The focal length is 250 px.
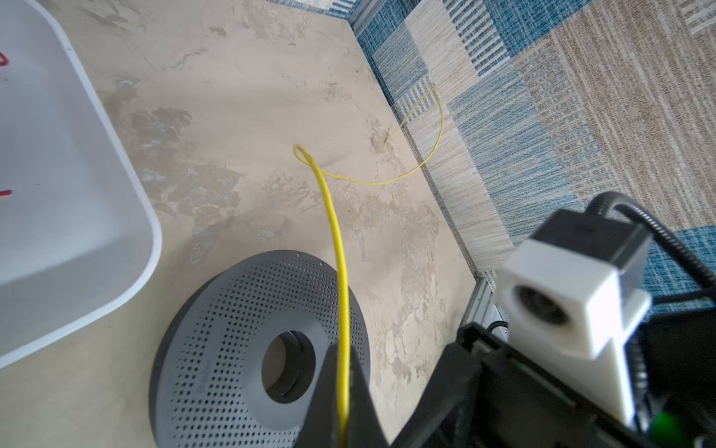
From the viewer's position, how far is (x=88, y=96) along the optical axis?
19.2cm

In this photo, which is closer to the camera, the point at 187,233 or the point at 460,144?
the point at 187,233

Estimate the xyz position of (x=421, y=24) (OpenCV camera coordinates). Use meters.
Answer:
(0.182, -0.419, 0.584)

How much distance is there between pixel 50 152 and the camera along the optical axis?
21.3 centimetres

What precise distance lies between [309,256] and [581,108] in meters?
0.56

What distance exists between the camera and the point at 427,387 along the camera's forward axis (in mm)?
136

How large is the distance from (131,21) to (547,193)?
751 millimetres

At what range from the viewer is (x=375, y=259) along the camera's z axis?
1.436 ft

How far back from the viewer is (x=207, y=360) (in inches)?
7.50

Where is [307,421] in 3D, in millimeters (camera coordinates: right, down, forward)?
(-9, 49, 65)

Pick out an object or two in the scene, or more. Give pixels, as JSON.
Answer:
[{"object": "yellow cable", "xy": [341, 258]}]

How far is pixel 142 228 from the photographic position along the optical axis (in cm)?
20.2

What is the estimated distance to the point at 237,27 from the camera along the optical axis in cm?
39.2

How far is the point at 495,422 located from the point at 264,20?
1.848ft

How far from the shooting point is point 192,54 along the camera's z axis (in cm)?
33.0

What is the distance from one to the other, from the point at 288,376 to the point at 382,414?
24.6 cm

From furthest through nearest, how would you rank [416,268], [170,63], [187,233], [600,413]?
[416,268], [170,63], [187,233], [600,413]

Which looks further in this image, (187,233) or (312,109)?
(312,109)
